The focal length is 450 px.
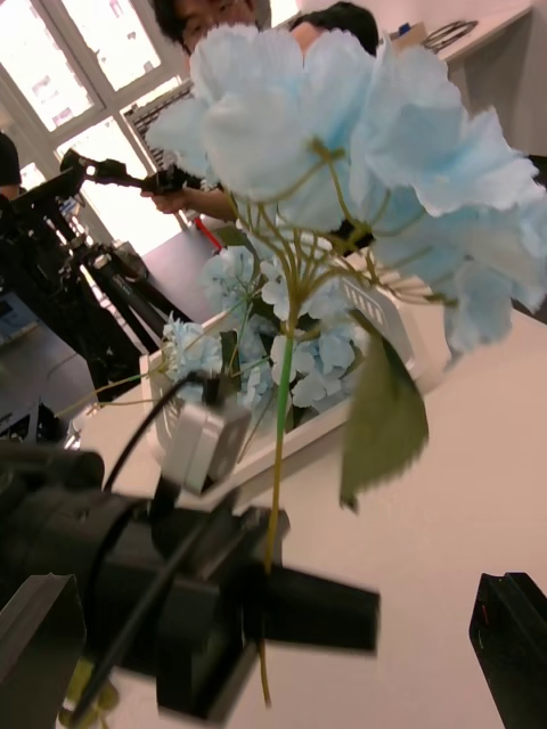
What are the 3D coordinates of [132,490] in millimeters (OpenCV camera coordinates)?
(-212, 195, 701)

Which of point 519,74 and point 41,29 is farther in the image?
point 41,29

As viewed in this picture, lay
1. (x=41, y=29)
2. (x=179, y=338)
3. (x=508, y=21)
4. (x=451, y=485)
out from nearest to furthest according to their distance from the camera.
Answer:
(x=451, y=485) → (x=179, y=338) → (x=508, y=21) → (x=41, y=29)

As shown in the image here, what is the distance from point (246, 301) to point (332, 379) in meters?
0.187

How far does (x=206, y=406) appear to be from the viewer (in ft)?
0.717

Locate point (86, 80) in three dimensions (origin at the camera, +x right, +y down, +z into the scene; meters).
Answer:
(-1.483, -2.337, 3.618)

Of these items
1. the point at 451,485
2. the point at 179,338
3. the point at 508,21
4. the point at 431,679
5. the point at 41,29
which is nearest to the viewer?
the point at 431,679

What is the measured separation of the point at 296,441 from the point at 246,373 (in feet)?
0.469

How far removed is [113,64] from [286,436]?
417.1cm

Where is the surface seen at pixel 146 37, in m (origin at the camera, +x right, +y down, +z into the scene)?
(-0.979, -2.662, 3.577)

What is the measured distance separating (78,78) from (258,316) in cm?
399.3

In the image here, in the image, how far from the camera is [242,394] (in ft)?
2.143

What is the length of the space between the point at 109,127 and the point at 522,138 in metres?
3.201

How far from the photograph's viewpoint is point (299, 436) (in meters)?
0.569

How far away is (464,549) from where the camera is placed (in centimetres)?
41.9

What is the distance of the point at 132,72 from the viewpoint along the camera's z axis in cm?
367.5

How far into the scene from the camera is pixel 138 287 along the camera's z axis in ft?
3.767

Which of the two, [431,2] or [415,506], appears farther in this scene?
[431,2]

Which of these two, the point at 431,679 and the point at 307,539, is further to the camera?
the point at 307,539

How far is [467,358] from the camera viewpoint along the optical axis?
1.941 feet

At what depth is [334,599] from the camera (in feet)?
0.677

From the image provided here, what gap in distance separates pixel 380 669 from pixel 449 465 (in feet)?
0.702

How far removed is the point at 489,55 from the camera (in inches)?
88.94
